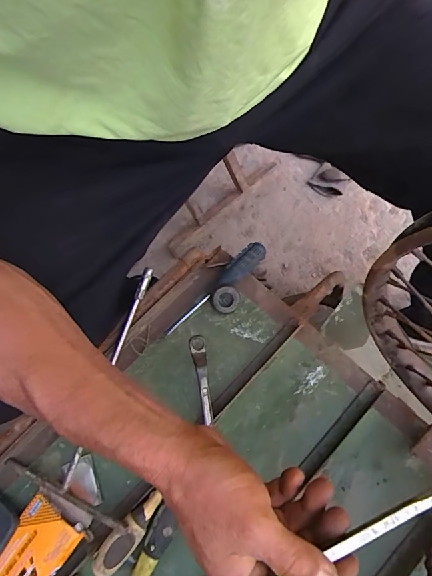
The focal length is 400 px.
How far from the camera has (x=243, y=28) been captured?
25.6 cm

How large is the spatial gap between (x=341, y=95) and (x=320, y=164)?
1.480 feet

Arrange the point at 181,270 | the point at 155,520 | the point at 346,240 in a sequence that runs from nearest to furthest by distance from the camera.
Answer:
the point at 155,520
the point at 181,270
the point at 346,240

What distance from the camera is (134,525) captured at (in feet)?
1.44

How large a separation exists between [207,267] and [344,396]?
0.795 ft

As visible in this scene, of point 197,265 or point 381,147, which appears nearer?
point 381,147

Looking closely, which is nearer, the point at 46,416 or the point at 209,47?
the point at 209,47

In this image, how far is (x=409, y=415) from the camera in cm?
46.6

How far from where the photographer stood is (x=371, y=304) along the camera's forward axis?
0.46 metres

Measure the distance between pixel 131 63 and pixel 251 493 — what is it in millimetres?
296

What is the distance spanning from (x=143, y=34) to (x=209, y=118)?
0.08 meters

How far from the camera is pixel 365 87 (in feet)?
1.45

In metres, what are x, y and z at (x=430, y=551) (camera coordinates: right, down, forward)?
(0.202, 0.248, 0.375)

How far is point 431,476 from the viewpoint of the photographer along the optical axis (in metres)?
0.45

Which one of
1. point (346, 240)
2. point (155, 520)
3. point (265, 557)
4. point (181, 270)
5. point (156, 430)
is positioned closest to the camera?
point (265, 557)

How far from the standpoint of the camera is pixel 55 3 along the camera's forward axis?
20.6 cm

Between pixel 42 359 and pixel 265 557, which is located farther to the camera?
pixel 42 359

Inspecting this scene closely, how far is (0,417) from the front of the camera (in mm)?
431

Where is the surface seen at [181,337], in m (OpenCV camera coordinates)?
(-0.049, 0.068, 0.553)

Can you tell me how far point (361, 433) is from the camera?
0.47 meters

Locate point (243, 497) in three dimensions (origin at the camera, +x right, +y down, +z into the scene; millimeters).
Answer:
(16, 124, 237)

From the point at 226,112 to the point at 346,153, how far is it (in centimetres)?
21.1
